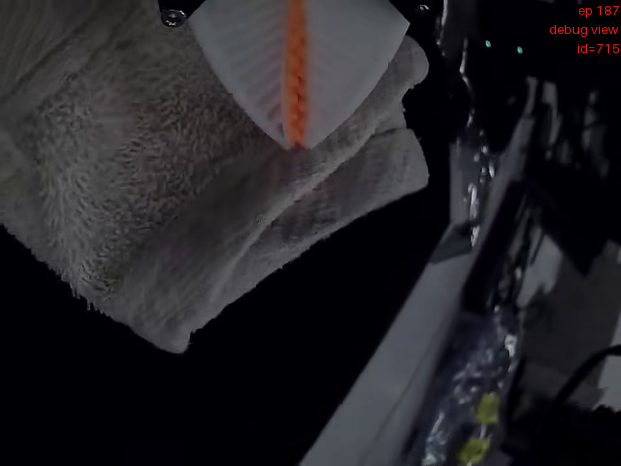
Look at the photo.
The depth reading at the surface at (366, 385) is 51.8cm.
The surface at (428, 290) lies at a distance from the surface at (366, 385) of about 13.7cm.
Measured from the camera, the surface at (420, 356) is 66.5cm away.
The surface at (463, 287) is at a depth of 73.8cm.
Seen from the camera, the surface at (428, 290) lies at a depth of 58.8cm.
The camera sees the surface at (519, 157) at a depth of 80.3cm.
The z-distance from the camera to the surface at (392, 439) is 72.5cm.
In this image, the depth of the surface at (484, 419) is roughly 74.3cm.
